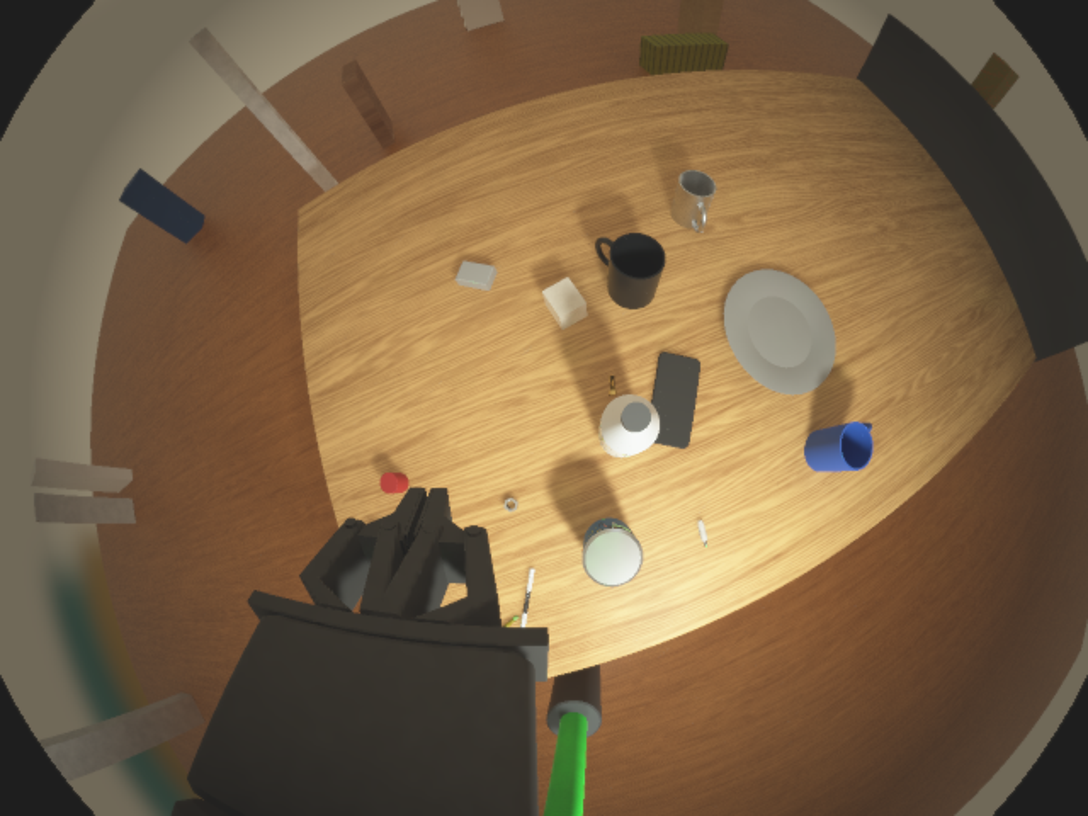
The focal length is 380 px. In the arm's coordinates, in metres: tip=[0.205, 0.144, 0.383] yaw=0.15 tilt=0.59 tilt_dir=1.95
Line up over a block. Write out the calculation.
Block: pixel (565, 303)
Spot straight below the gripper: (546, 482)
Offset right in the image: about 0.037 m
Offset up in the image: about 0.258 m
Image right, in the arm's axes = (cos(yaw), sin(yaw)) = (cos(0.15), sin(0.15)) = (0.989, 0.149)
Image up, in the arm's axes = (-sin(yaw), cos(yaw)) = (-0.149, 0.989)
Move = offset right * image right + offset up * image up = 0.037 * (0.989, 0.149) + 0.258 * (-0.149, 0.989) = (-0.002, 0.261) m
Target = tip + move = (0.205, 0.144) + (-0.002, 0.261) = (0.203, 0.405) m
Distance to move = sqrt((-0.002)^2 + 0.261^2) = 0.261 m
Lined up before moving (within 0.02 m)? 0.261 >= 0.02, so no
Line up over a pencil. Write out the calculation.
Pencil: pixel (527, 597)
Spot straight below the gripper: (546, 482)
Offset right in the image: about -0.028 m
Offset up in the image: about -0.177 m
Image right, in the arm's axes = (cos(yaw), sin(yaw)) = (cos(0.15), sin(0.15)) = (0.989, 0.149)
Image up, in the arm's axes = (-sin(yaw), cos(yaw)) = (-0.149, 0.989)
Move = offset right * image right + offset up * image up = -0.028 * (0.989, 0.149) + (-0.177) * (-0.149, 0.989) = (-0.001, -0.179) m
Target = tip + move = (0.205, 0.144) + (-0.001, -0.179) = (0.204, -0.035) m
Distance to move = sqrt((-0.001)^2 + (-0.179)^2) = 0.179 m
Lined up before moving (within 0.02 m)? 0.179 >= 0.02, so no
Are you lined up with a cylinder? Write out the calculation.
Cylinder: pixel (393, 483)
Spot straight below the gripper: (546, 482)
Offset right in the image: about -0.230 m
Offset up in the image: about -0.006 m
Image right, in the arm's axes = (cos(yaw), sin(yaw)) = (cos(0.15), sin(0.15)) = (0.989, 0.149)
Image up, in the arm's axes = (-sin(yaw), cos(yaw)) = (-0.149, 0.989)
Move = offset right * image right + offset up * image up = -0.230 * (0.989, 0.149) + (-0.006) * (-0.149, 0.989) = (-0.227, -0.040) m
Target = tip + move = (0.205, 0.144) + (-0.227, -0.040) = (-0.022, 0.104) m
Distance to move = sqrt((-0.227)^2 + (-0.040)^2) = 0.230 m
Lined up (within 0.02 m)? 0.230 >= 0.02, so no
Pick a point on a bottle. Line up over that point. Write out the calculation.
Bottle: pixel (633, 422)
Spot straight below the gripper: (546, 482)
Offset right in the image: about 0.109 m
Offset up in the image: about 0.062 m
Image right, in the arm's axes = (cos(yaw), sin(yaw)) = (cos(0.15), sin(0.15)) = (0.989, 0.149)
Image up, in the arm's axes = (-sin(yaw), cos(yaw)) = (-0.149, 0.989)
Move = offset right * image right + offset up * image up = 0.109 * (0.989, 0.149) + 0.062 * (-0.149, 0.989) = (0.099, 0.078) m
Target = tip + move = (0.205, 0.144) + (0.099, 0.078) = (0.304, 0.222) m
Distance to move = sqrt(0.099^2 + 0.078^2) = 0.126 m
Lined up before moving (within 0.02 m)? 0.126 >= 0.02, so no
